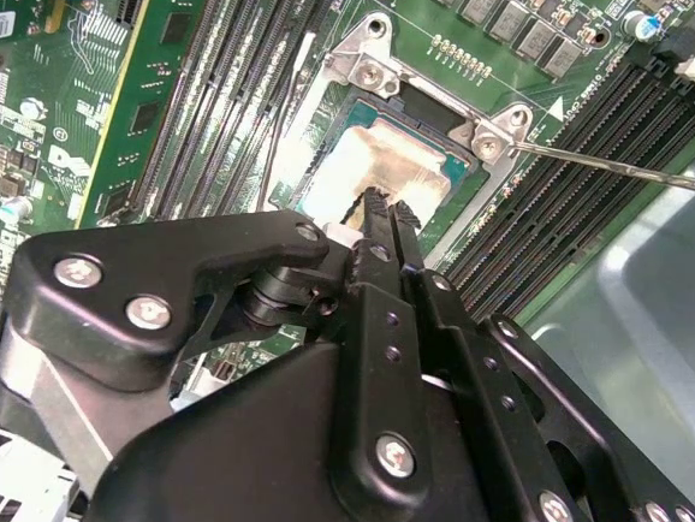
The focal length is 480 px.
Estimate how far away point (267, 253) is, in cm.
9.8
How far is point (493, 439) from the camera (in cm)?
7.5
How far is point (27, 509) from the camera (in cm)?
22.2
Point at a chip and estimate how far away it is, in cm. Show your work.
Position in the image: (147, 112)
Edge pixels: (140, 132), (151, 102)
Span in the image = sqrt((151 - 140)^2 + (132 - 102)^2) = 32 px
Real span ≈ 1.0 cm
Depth = focal length * real span / span in the image = 480 * 1.0 / 32 = 15.0 cm
